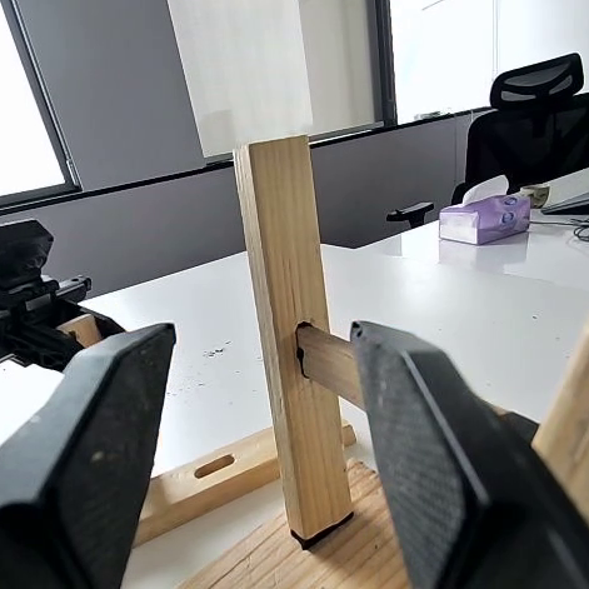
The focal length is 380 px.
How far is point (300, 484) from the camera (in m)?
0.20
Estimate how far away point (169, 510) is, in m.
0.26
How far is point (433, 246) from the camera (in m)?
0.72
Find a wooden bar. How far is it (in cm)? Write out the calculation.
Pixel: (273, 169)
Opposite edges: (270, 141), (316, 535)
Size in the image = √((316 - 270)² + (535 - 141)²) = 397 px
Real size ≈ 20.7 cm
Distance from the camera = focal length · real size / size in the image = 380 · 20.7 / 397 = 19.8 cm
